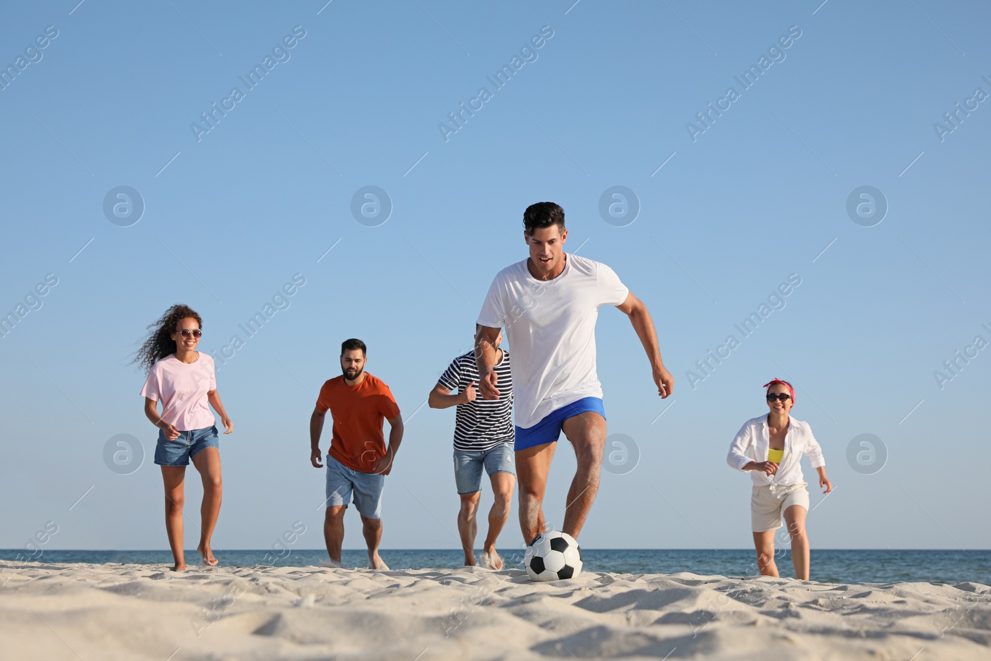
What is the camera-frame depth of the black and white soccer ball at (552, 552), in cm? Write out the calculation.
Edge pixels: (523, 559), (582, 559)
Actual size parallel to the image plane ~ 31.5 cm
Size in the image = 582 - 523 = 59 px
Focal length ~ 750 px
Depth = focal length * actual size / size in the image = 750 * 31.5 / 59 = 400.4 cm
